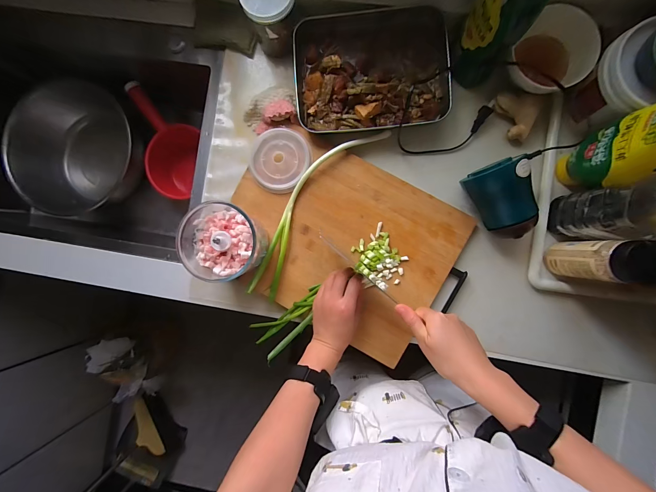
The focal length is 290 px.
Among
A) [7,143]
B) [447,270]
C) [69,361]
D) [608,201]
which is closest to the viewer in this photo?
[608,201]

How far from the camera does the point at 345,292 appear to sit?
17.32 inches

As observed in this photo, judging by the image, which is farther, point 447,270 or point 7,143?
point 7,143

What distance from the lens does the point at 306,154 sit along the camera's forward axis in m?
0.506

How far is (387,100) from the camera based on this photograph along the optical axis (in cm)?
49.4

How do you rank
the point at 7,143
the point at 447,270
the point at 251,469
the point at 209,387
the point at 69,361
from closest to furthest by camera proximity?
1. the point at 251,469
2. the point at 447,270
3. the point at 7,143
4. the point at 69,361
5. the point at 209,387

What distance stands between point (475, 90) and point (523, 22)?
13.9 centimetres

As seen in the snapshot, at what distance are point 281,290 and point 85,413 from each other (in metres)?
1.253

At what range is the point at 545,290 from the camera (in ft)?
1.661

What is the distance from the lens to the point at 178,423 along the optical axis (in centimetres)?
140.1

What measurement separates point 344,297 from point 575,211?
379mm

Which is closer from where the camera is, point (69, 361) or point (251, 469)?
point (251, 469)

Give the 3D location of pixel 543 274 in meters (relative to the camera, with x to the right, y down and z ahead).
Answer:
(0.370, 0.048, 0.498)

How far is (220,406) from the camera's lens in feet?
4.607

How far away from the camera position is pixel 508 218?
1.508ft

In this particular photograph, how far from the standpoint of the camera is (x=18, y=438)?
931 millimetres

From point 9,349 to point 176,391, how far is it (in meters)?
0.694

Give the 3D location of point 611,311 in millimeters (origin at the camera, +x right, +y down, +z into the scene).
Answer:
(499, 116, 510)

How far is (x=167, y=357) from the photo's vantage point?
1.368m

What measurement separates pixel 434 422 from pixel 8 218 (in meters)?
1.072

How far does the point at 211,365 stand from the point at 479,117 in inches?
57.19

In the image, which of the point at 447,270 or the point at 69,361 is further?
the point at 69,361

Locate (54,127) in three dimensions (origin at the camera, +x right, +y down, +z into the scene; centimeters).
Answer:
(-68.8, -29.9, 73.2)
